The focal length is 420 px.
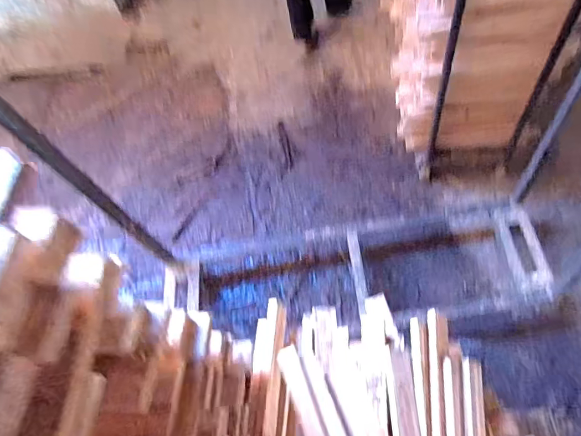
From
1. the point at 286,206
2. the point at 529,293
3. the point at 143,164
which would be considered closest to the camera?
the point at 529,293

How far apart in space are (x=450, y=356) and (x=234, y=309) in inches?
48.94

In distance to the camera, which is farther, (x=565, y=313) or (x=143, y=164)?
(x=143, y=164)

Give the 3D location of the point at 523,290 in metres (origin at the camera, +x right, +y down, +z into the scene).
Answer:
(0.940, 0.289, 1.595)

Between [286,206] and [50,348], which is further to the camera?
[286,206]

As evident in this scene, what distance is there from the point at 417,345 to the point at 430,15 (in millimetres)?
1070

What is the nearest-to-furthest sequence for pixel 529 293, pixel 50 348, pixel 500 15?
pixel 50 348, pixel 500 15, pixel 529 293

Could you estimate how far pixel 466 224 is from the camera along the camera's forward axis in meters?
1.875

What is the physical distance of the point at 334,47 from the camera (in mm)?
2627

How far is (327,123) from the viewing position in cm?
235.3

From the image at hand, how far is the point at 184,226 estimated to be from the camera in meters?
2.198

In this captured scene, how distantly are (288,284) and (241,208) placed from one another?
1.573 feet

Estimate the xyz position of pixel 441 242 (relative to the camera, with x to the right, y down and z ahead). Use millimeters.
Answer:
(710, 112, 1898)

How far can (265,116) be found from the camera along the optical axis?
2.454m

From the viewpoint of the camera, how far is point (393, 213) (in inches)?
79.71

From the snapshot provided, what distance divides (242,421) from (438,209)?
1469 millimetres

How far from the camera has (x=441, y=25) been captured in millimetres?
1311

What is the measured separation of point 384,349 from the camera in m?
0.912

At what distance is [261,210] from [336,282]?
545 mm

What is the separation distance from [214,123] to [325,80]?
709 mm

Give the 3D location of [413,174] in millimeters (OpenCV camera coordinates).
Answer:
(635, -224, 2080)

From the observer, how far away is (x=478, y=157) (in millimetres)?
1892

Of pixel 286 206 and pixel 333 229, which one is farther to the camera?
pixel 286 206
